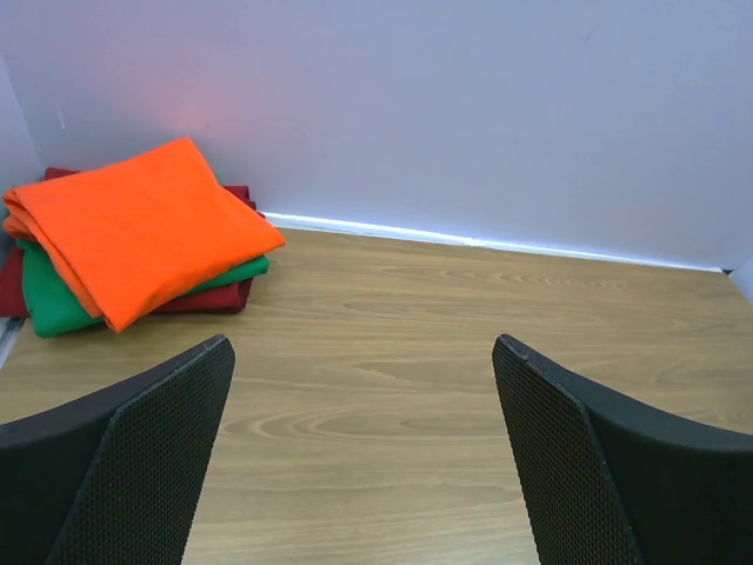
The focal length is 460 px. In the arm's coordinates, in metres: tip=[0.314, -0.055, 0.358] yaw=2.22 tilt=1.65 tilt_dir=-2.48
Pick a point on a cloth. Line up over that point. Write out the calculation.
Cloth: at (134, 230)
Where the gripper would land: below the picture
Offset right in the picture ≈ -0.204 m
Offset up in the picture ≈ 0.293 m
Picture right, in the arm's axes = (cos(yaw), sin(yaw)) = (cos(2.22), sin(2.22)) = (-0.605, 0.797)
Picture up, in the arm's axes = (-sin(yaw), cos(yaw)) = (-0.797, -0.605)
Move = offset right × picture right + offset up × picture up = -0.204 × (-0.605, 0.797) + 0.293 × (-0.797, -0.605) = (-0.110, -0.340) m
Target = tip + move = (0.314, -0.055) + (-0.110, -0.340) = (0.204, -0.395) m
Length of the move = √((-0.110)² + (-0.340)²) = 0.357 m
Lined up to begin with (within 0.02 m)? 0.357 ≥ 0.02, so no
